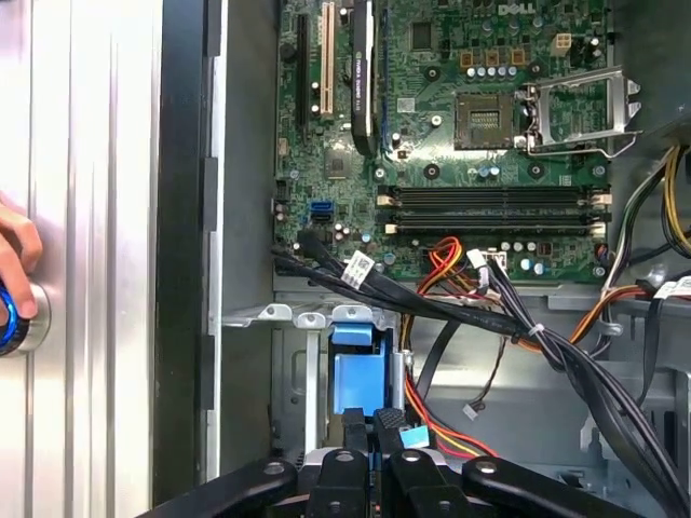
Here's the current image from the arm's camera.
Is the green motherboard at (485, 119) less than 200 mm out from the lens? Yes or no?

No

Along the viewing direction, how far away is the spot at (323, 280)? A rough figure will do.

~270 mm

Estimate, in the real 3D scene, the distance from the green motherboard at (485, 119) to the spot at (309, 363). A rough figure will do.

~230 mm

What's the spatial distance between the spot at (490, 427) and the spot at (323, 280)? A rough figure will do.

~180 mm

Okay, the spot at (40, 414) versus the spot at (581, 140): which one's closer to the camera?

The spot at (581, 140)

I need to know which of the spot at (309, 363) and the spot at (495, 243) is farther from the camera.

The spot at (495, 243)

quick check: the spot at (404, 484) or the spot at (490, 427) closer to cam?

The spot at (404, 484)

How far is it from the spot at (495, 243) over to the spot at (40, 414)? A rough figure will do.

~415 mm

